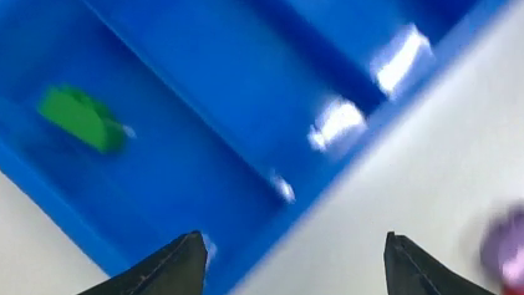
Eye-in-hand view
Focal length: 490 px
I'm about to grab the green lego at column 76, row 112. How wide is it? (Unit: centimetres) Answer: It's about 2.7 centimetres across.
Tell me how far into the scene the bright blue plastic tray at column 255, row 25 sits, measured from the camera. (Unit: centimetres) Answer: Around 32.7 centimetres.
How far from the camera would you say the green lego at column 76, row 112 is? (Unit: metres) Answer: Maybe 0.296 metres.
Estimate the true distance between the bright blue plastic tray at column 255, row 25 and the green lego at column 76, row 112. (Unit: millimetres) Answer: Approximately 127 millimetres.
